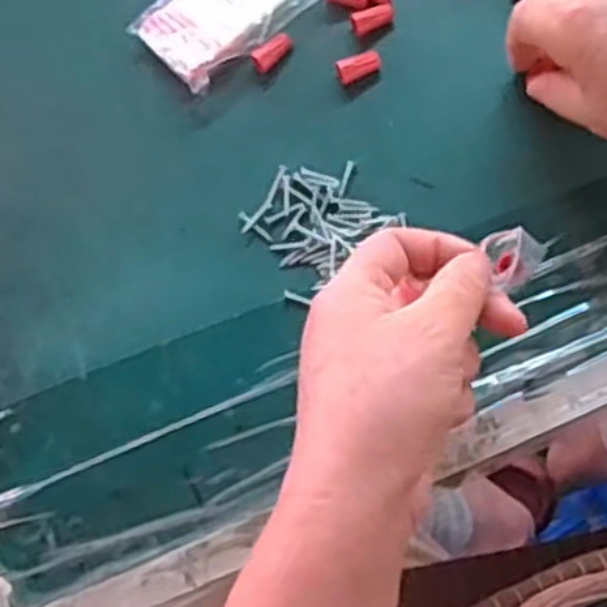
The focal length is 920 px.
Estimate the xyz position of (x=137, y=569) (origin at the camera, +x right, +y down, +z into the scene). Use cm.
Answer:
(-7.7, 12.6, 44.8)

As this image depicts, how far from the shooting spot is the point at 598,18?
376 mm

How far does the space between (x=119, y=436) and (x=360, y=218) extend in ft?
0.52

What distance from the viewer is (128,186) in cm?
49.1

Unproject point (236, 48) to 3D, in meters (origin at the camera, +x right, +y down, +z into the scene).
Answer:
(-0.033, -0.132, 0.484)

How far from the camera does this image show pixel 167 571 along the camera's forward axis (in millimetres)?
447

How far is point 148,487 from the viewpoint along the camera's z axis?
45.4 centimetres

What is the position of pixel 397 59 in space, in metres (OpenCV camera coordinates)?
(0.050, -0.129, 0.483)

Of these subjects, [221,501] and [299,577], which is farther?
[221,501]

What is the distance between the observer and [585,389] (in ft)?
1.42

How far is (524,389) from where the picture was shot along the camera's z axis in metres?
0.44

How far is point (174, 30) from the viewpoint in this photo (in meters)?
0.49

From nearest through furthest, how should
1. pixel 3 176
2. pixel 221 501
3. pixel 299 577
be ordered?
pixel 299 577 → pixel 221 501 → pixel 3 176

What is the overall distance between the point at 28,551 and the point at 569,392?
0.889 feet

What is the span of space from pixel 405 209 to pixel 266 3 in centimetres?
13.1

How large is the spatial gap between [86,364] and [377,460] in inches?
8.28

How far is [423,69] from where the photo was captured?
0.48m

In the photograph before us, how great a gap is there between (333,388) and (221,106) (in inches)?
8.59

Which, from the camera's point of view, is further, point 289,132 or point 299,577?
point 289,132

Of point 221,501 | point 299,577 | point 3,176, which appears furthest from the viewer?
point 3,176

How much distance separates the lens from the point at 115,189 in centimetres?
49.1

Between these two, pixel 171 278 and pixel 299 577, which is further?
pixel 171 278

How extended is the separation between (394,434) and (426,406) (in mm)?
15
